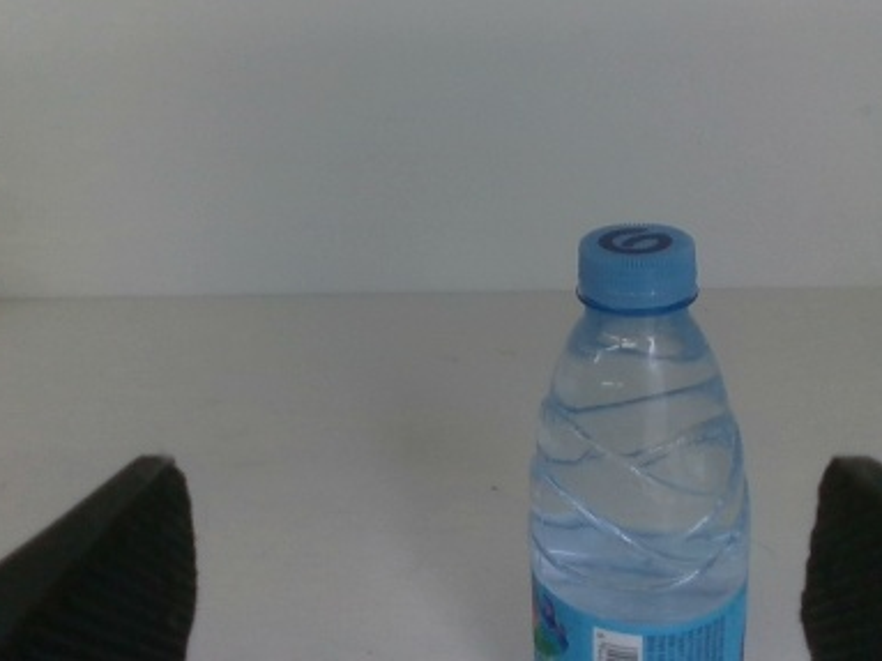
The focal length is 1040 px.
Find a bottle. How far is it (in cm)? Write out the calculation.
Position in the image: (641, 507)
Edge pixels: (537, 443), (740, 443)
Apparent span = 740 - 537 = 203 px
Real span ≈ 5.6 cm
Distance from the camera = focal length × real span / apparent span = 1040 × 5.6 / 203 = 28.7 cm
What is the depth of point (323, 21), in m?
0.613
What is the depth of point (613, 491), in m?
0.279
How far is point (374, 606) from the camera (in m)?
0.400
